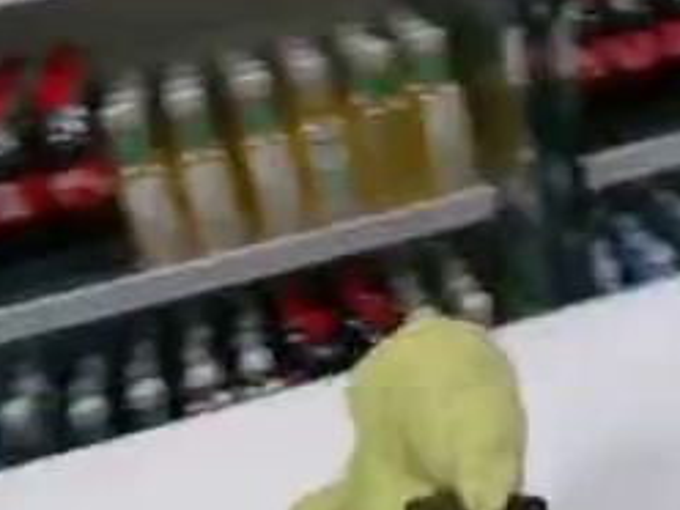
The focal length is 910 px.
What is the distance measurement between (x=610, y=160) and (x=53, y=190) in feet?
2.197

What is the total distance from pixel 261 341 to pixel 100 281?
0.226 metres

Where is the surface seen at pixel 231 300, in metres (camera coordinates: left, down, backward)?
(0.152, 0.066, -1.323)

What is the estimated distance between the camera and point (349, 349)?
1.155 metres

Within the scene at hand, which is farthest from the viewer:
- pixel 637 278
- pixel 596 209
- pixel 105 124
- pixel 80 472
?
pixel 596 209

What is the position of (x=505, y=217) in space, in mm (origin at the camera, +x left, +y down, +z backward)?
(-207, -45, -1108)

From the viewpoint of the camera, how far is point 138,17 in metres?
1.306

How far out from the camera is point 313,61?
42.94 inches

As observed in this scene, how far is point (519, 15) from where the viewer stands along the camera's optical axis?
3.191 ft

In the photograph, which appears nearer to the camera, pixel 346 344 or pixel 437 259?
pixel 346 344

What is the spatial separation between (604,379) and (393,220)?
589mm

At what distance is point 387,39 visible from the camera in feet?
3.726

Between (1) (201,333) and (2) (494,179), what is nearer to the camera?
(2) (494,179)

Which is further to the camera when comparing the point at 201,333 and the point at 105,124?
the point at 201,333

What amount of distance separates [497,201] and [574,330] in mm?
535

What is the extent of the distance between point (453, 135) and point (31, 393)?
619 millimetres

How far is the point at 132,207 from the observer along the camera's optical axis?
108.2cm

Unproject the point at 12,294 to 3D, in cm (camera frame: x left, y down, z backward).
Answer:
(37.7, 4.7, -108.5)

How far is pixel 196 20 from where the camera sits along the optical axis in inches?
51.92

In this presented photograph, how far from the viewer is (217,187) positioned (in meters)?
1.091

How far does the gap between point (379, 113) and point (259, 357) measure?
1.126ft

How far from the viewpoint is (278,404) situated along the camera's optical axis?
0.593m

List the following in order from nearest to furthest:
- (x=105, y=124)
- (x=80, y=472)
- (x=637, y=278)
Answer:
(x=80, y=472), (x=105, y=124), (x=637, y=278)
